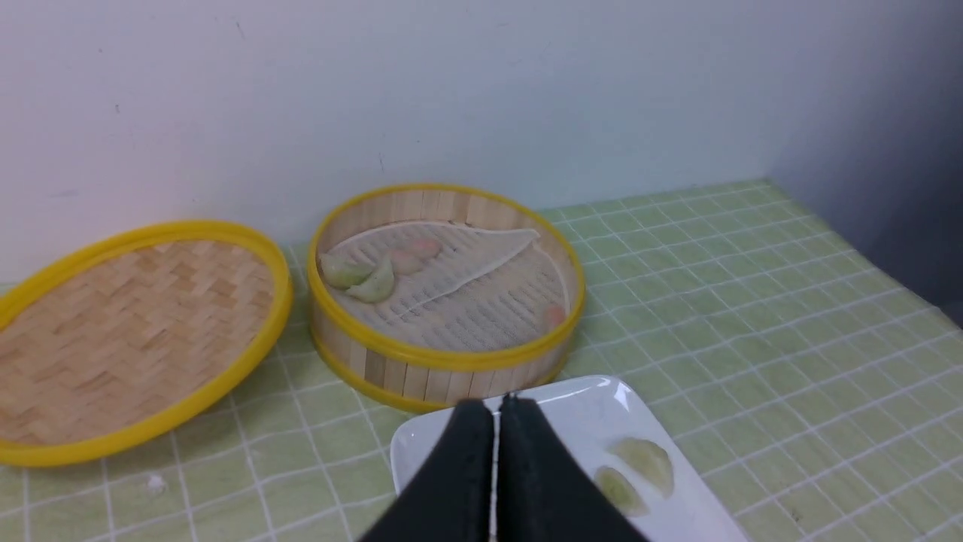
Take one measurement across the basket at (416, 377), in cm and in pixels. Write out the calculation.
True size ≈ 24.7 cm
Edge pixels: (311, 305), (584, 287)
Size in the image = √((584 - 311)² + (305 - 287)²) = 274 px
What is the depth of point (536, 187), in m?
0.830
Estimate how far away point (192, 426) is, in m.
0.530
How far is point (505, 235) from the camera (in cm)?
72.4
